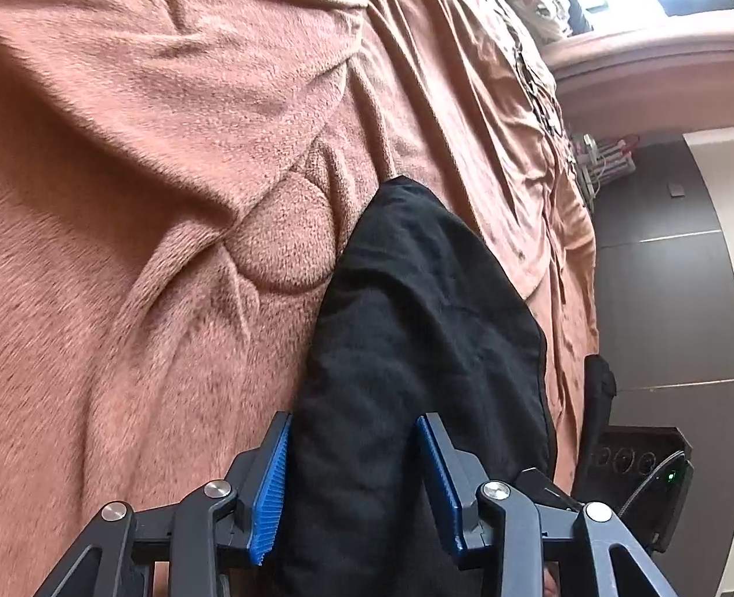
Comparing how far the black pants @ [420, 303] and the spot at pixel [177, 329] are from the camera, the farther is the black pants @ [420, 303].
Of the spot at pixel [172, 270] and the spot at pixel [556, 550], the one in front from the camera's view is the spot at pixel [556, 550].
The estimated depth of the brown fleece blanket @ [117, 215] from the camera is 81 millimetres.
